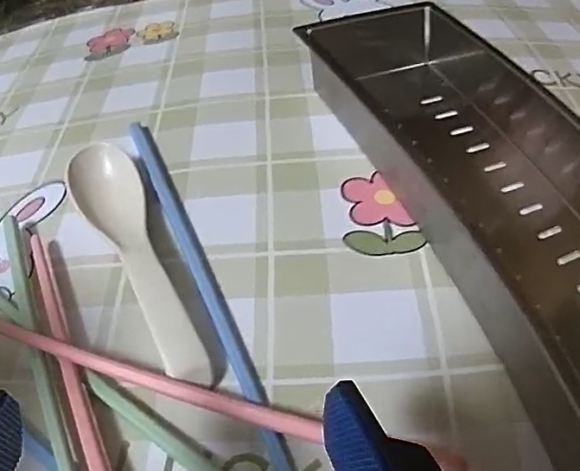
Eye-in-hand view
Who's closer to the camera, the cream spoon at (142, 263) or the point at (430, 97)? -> the cream spoon at (142, 263)
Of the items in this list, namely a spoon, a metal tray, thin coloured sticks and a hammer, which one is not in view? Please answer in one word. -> Hammer
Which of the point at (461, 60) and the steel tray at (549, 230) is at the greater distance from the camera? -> the point at (461, 60)
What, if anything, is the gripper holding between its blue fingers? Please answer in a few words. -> Nothing is being held.
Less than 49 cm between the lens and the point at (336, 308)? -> yes
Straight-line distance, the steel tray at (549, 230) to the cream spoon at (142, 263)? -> 18.3 cm
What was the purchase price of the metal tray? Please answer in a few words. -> The photo cannot show that.
